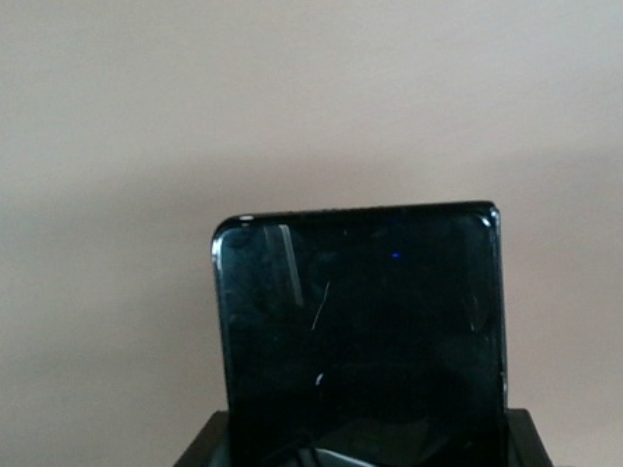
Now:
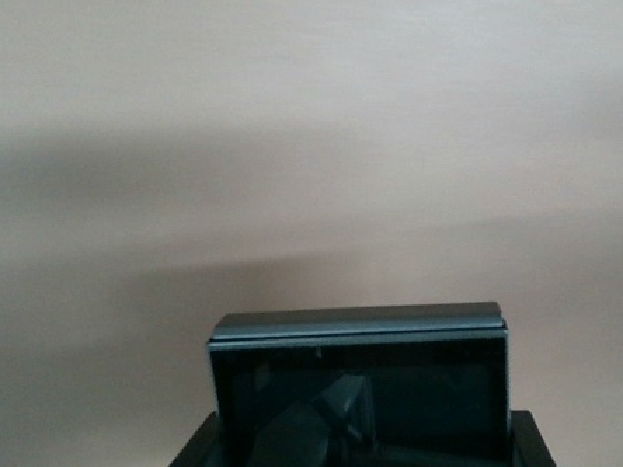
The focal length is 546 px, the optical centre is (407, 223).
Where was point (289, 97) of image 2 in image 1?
out of view
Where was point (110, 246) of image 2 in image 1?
[347, 103]
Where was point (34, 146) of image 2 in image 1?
[287, 16]
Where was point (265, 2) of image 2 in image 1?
out of view
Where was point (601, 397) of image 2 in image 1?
out of view
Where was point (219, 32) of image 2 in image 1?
out of view
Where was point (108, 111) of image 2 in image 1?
out of view
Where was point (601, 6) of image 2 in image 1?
out of view
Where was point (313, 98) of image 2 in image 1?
out of view
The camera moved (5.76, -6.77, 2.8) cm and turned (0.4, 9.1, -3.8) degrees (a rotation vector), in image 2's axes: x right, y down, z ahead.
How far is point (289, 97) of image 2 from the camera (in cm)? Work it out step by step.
Match in image 1: out of view, so can't triangulate
Estimated depth ~ 22.9 cm
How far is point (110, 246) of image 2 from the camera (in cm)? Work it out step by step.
Match in image 1: (347, 103)
Lens distortion: small
Corrected for the turn = (347, 103) rotated by (-0.4, -9.1, 3.8) degrees = (265, 97)
Shift in x = 265 - 110 = 155 px
Pixels from centre = 265 - 407 = -142 px
Depth = (focal length * move right - pixels from centre * move ahead) / shift = (546 * 5.76 - (-142) * 2.8) / 155 = (3144.96 - (-397.6)) / 155 = 3542.56 / 155 = 22.9 cm
